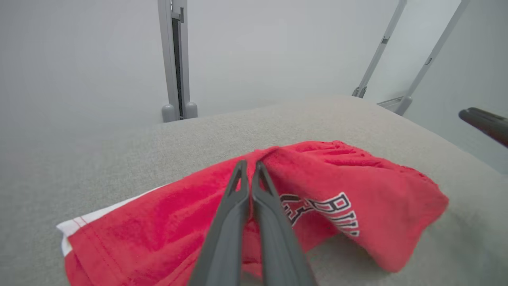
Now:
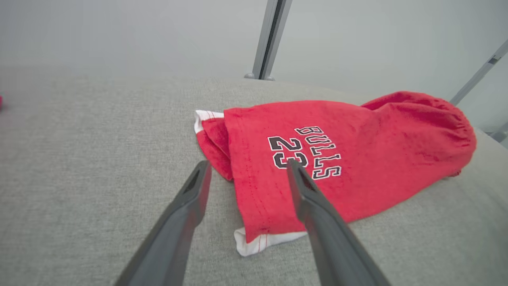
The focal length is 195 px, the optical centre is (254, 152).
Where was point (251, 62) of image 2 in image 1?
[165, 94]
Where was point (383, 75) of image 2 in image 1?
[300, 75]
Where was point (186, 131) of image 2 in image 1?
[53, 257]
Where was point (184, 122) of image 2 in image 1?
[51, 241]
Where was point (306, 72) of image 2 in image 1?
[227, 89]
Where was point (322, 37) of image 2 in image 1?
[232, 53]
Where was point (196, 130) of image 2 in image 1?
[64, 251]
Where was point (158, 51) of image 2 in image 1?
[43, 107]
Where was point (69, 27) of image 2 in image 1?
out of view
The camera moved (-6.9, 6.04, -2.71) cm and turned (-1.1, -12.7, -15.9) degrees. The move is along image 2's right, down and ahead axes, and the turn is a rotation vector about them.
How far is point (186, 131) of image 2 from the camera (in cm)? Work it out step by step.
Same point in image 1: (53, 257)
Lens distortion: too large to triangulate
Estimated depth ~ 20.9 cm
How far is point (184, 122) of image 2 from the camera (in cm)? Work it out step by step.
Same point in image 1: (51, 241)
Lens distortion: too large to triangulate
Estimated depth ~ 21.8 cm
